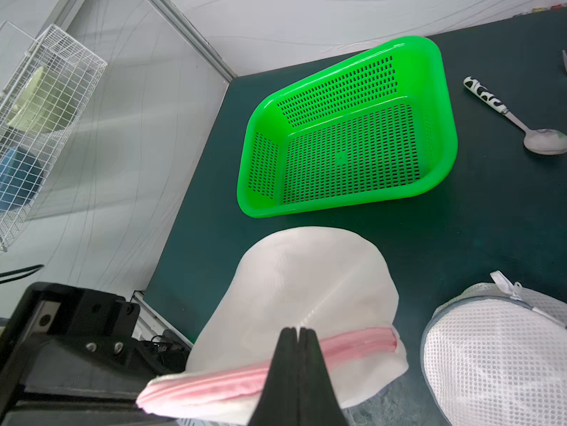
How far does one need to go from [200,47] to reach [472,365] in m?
0.924

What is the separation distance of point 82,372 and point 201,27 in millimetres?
820

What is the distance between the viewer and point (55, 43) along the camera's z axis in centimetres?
48.1

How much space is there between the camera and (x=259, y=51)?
0.700 m

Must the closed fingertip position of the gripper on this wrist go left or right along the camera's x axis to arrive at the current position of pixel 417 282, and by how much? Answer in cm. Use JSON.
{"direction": "right", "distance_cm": 19.7}

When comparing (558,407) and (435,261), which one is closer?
(558,407)

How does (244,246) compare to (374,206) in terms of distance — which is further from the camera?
(244,246)

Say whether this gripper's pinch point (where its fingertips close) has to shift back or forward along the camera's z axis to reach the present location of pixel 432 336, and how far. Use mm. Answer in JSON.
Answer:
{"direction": "forward", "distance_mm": 192}

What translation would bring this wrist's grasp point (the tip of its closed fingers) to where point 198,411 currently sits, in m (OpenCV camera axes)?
(-0.041, 0.031, 0.010)

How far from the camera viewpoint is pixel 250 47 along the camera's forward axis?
699mm

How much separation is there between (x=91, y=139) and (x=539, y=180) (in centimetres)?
89.0

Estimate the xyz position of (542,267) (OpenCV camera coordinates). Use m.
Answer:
(0.323, 0.064, 0.284)

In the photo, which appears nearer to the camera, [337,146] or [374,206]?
[374,206]

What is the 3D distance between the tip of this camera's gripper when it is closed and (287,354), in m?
0.019

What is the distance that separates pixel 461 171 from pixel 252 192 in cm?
37.2

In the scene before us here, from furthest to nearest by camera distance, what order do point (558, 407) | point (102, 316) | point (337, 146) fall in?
point (337, 146) > point (558, 407) > point (102, 316)

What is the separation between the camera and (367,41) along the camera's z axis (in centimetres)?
55.8

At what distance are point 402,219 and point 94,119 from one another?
73.7 centimetres

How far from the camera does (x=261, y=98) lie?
2.382ft

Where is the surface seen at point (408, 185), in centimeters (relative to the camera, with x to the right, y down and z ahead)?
(16.9, -3.4, 31.5)

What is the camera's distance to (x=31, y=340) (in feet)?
0.461

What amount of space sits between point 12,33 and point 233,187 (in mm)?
508

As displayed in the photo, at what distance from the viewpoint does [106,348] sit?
14.8 cm

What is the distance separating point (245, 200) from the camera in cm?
47.7

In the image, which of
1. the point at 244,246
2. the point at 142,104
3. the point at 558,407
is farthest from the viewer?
the point at 142,104

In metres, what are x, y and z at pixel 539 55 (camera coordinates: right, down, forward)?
(0.413, -0.237, 0.359)

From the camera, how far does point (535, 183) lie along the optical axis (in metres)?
0.312
